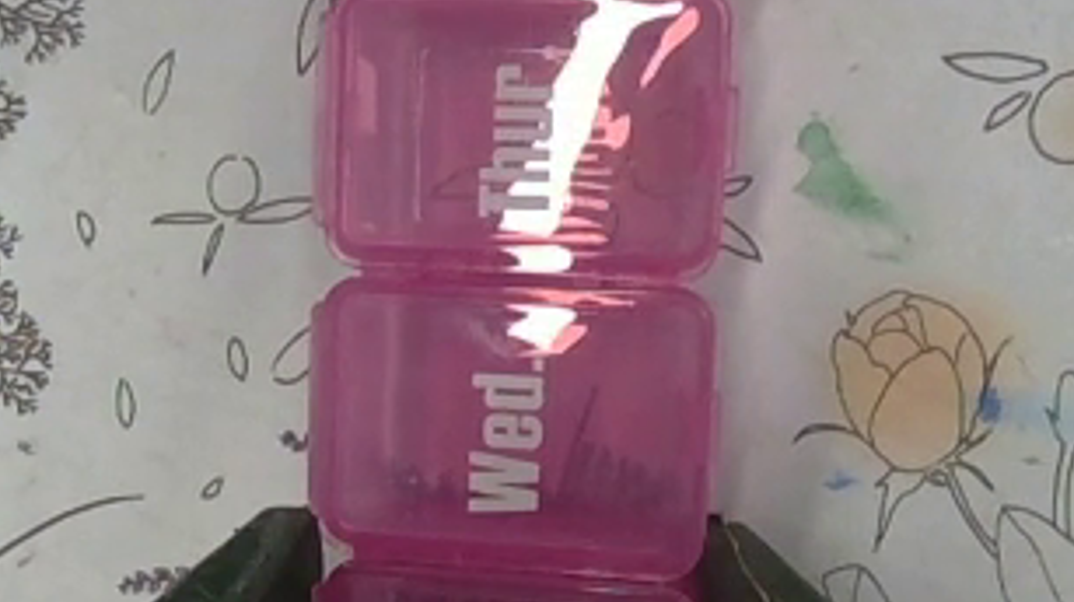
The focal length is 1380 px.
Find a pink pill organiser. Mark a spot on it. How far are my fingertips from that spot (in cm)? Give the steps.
Where the fingertips would meet: at (509, 550), depth ≈ 14.9 cm
Pink pill organiser: at (516, 127), depth ≈ 12.9 cm
Ahead = object depth - fingertip depth = 12.9 - 14.9 = -2.0 cm
Right of the fingertips ≈ 0.1 cm
Down from the fingertips ≈ -4.2 cm
Straight-line distance = sqrt(ahead^2 + right^2 + down^2) = sqrt((-2.0)^2 + 0.1^2 + (-4.2)^2) = 4.7 cm
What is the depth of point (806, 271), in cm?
14.8
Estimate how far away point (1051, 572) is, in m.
0.146
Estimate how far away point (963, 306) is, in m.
0.145
